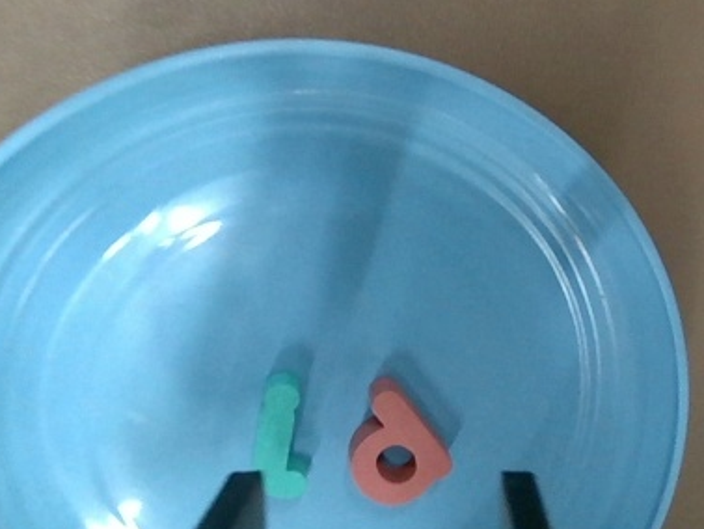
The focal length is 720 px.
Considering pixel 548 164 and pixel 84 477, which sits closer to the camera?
pixel 548 164

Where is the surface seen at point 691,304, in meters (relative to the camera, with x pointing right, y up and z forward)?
(0.102, -0.012, 0.207)

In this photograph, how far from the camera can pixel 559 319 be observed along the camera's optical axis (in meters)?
0.196

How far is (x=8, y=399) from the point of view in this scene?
188 mm

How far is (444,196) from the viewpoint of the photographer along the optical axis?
0.186 meters

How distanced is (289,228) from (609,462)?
11.1cm

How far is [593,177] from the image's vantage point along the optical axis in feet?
0.554

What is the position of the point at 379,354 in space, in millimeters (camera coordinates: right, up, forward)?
(8, -24, 197)

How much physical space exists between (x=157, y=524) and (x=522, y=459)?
10.2 centimetres

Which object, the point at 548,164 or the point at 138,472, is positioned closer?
the point at 548,164

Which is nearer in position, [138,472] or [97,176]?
[97,176]

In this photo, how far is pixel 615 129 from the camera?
0.632ft

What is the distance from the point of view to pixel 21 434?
191 millimetres

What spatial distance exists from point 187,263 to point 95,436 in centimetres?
5.2

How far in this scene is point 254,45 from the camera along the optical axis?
0.153 meters

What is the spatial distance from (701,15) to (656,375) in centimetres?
9.9

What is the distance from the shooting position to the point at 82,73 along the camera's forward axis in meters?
0.179

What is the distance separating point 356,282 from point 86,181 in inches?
2.74

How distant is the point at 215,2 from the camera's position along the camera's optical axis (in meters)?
0.177

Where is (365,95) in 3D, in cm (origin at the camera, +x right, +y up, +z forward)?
(0.3, 3.9, 16.8)

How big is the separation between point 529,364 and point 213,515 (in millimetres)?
97
